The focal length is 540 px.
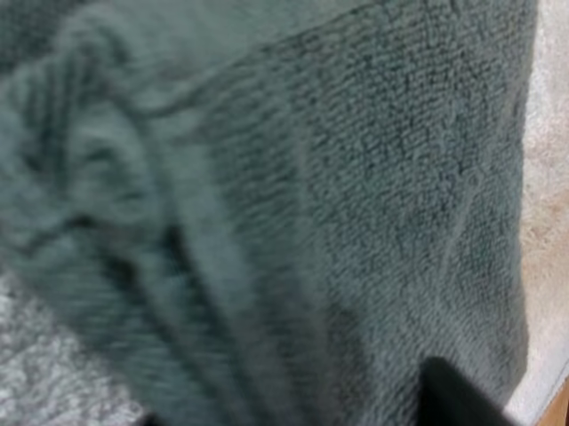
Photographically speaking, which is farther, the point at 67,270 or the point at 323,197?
the point at 323,197

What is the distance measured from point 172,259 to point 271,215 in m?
0.020

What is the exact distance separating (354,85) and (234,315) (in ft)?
0.169

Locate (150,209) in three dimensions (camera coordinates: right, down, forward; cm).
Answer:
(-2.5, -0.2, 9.2)

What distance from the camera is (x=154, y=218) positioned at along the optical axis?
92mm

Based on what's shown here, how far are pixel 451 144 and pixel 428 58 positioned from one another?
0.022 metres

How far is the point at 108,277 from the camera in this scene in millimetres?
92

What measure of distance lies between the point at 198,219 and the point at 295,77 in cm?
3.3

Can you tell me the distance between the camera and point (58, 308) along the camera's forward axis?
90mm

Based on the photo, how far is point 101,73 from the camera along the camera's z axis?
0.088 m

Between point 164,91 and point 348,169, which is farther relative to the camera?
point 348,169

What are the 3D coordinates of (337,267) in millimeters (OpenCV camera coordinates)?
(9, 10, 115)

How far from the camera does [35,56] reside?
0.088 meters

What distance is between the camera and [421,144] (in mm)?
122

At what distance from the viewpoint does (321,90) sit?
106 millimetres

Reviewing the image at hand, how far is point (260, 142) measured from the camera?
99 mm

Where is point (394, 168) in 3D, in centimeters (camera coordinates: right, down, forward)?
(2.2, -1.2, 11.9)

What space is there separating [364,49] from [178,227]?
5.1 centimetres

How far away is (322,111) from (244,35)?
0.021 m

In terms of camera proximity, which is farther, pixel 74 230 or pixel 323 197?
pixel 323 197

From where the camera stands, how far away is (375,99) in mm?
113
